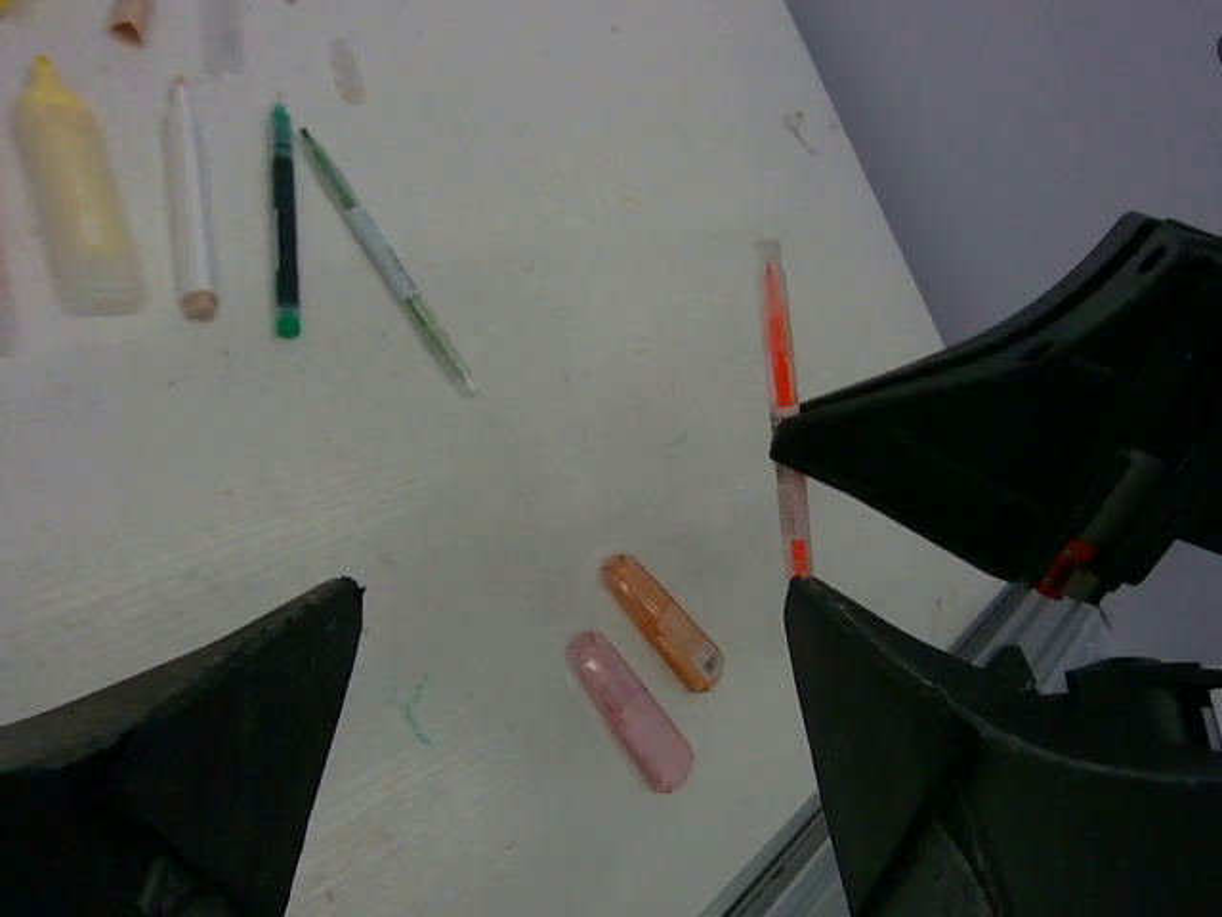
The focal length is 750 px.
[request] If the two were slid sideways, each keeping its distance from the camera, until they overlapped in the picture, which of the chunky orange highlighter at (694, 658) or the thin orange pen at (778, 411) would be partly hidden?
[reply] the chunky orange highlighter
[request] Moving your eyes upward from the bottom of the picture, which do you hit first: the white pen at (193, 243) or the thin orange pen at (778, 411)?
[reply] the thin orange pen
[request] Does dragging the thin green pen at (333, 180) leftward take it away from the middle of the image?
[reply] yes
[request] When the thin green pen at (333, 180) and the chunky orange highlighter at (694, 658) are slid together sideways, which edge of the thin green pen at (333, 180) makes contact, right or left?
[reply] right
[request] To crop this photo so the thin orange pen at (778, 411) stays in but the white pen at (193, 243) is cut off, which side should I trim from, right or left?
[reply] left
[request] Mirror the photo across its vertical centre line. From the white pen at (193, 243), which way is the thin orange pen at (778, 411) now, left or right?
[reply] left
